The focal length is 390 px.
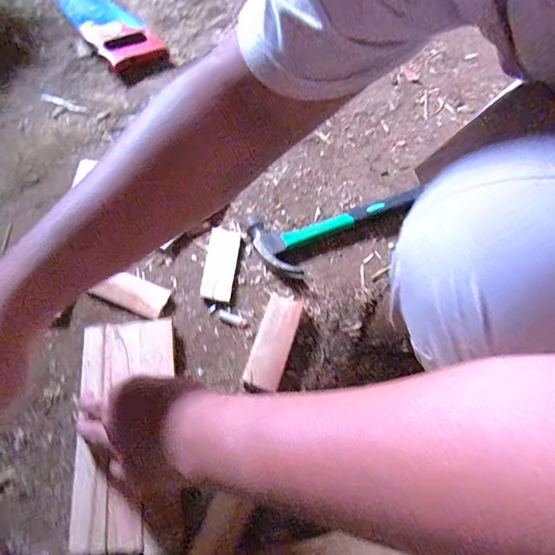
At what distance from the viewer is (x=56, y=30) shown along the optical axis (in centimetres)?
66.8

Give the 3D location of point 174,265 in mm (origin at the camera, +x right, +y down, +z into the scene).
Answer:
(-124, -13, 461)

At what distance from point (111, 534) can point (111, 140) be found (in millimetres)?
489

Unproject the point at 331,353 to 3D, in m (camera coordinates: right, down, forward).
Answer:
(0.057, 0.082, 0.427)

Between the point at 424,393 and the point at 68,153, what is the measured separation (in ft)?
1.791

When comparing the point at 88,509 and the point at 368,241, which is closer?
the point at 88,509

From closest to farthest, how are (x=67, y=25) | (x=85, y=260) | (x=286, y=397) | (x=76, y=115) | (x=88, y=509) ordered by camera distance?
1. (x=286, y=397)
2. (x=85, y=260)
3. (x=88, y=509)
4. (x=76, y=115)
5. (x=67, y=25)

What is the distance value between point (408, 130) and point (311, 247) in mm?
255

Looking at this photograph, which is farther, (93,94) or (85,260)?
(93,94)

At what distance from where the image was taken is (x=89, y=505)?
345 mm

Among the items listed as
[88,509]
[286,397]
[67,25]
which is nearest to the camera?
[286,397]

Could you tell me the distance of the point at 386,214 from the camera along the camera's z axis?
1.643ft

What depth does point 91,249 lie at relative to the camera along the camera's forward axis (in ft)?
0.893

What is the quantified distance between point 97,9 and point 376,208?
59.3cm

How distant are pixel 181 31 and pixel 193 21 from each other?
0.138 ft

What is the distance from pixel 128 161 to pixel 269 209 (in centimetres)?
24.7

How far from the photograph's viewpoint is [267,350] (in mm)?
408

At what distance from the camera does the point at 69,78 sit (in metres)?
0.609

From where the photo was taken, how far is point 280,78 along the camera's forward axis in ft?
0.948

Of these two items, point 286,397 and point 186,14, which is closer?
point 286,397

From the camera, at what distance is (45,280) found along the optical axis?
0.247 metres

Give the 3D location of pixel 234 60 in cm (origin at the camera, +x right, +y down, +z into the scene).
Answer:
(-3.3, -16.2, 29.9)

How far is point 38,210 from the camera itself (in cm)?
49.4
